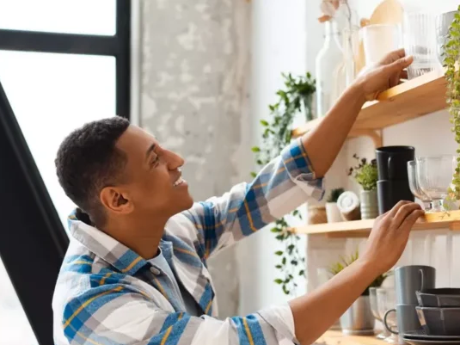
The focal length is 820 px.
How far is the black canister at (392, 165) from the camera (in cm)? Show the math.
Endpoints: (375, 157), (414, 157)
Actual size ≈ 8.8 cm
Size in the image = 414 - 375 = 39 px
Depth = focal length * actual size / size in the image = 820 * 8.8 / 39 = 185.0 cm
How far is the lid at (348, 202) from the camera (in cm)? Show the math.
Endpoints: (336, 202), (359, 201)
Actual size ≈ 6.1 cm
Size in the image = sqrt((359 - 336)^2 + (202 - 201)^2) = 23 px
Depth = focal length * actual size / size in the image = 820 * 6.1 / 23 = 217.5 cm
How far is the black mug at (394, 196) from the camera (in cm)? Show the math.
Endpoints: (377, 196), (414, 196)
Actual size ≈ 8.2 cm
Size in the image = 414 - 377 = 37 px
Depth = focal length * actual size / size in the image = 820 * 8.2 / 37 = 181.7 cm
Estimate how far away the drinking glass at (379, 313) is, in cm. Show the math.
Endpoints: (377, 287), (381, 338)
Actual size ≈ 13.1 cm
Size in the image = sqrt((381 - 377)^2 + (338 - 287)^2) = 51 px
Depth = focal length * actual size / size in the image = 820 * 13.1 / 51 = 210.6 cm
